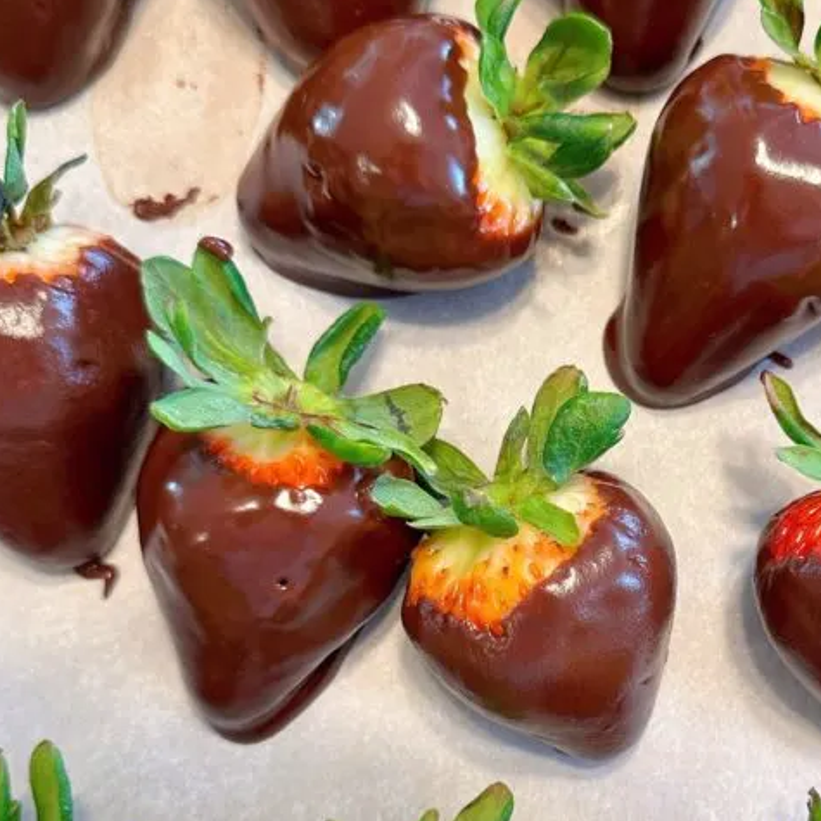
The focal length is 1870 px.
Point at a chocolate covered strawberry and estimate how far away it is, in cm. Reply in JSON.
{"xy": [267, 496], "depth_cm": 25.1}
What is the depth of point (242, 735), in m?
0.279
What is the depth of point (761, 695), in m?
0.286
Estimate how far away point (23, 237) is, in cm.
25.7
